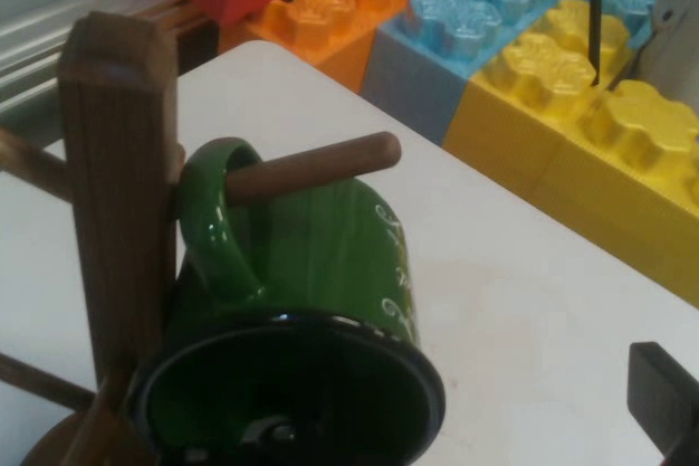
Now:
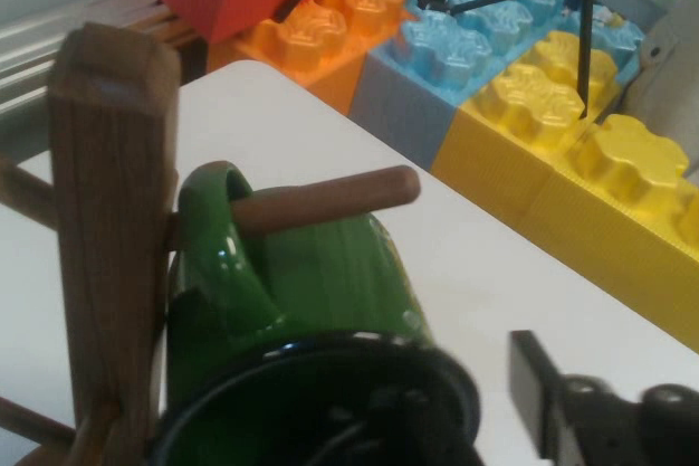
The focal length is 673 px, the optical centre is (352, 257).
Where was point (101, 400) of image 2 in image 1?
[121, 360]
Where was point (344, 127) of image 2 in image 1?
[353, 104]
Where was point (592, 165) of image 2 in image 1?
[604, 133]
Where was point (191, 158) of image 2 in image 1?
[204, 134]
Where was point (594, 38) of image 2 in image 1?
[605, 4]
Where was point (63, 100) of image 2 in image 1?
[71, 82]
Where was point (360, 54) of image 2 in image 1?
[369, 29]
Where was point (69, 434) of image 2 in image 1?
[92, 396]
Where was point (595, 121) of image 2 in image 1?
[607, 87]
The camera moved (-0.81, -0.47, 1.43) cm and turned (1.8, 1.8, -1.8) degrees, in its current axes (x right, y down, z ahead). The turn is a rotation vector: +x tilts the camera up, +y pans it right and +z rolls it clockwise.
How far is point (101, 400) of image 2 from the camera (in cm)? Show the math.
Match in image 1: (121, 360)
Lens distortion: small
Without the rotation = (121, 360) rotated by (-1.8, -1.8, 1.8) degrees = (92, 375)
Shift in y = 375 − 400 = -25 px
Pixels from centre = 375 − 257 = 118 px
Depth = (focal length × move down − pixels from centre × move ahead) / shift = (673 × (-0.47) − 118 × 1.43) / (-25) = (-316.31 − 168.74) / (-25) = -485.05 / (-25) = 19.4 cm
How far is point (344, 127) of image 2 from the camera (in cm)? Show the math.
Match in image 1: (353, 104)
Lens distortion: small
Without the rotation = (353, 104) rotated by (-1.8, -1.8, 1.8) degrees = (336, 126)
Shift in x = 336 − 344 = -8 px, too small to triangulate
Depth ≈ 65.3 cm
